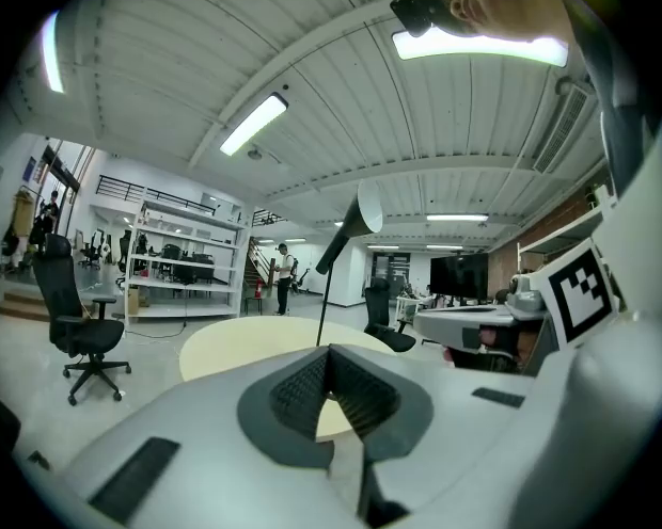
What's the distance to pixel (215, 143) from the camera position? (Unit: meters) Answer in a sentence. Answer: It's 1.89 meters away.
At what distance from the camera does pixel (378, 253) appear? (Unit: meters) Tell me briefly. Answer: Looks like 5.38 meters.
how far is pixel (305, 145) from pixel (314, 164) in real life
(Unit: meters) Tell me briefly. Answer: Looks like 0.47 meters.
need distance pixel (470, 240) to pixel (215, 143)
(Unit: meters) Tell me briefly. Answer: Approximately 6.94 meters.
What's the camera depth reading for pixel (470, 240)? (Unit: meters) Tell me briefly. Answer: Estimated at 4.28 meters.
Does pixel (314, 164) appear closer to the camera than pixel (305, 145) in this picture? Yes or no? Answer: No
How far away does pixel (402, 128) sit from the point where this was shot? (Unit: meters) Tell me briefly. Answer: 1.52 meters, roughly.
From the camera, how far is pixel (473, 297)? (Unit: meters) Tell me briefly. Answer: Maybe 2.07 meters.
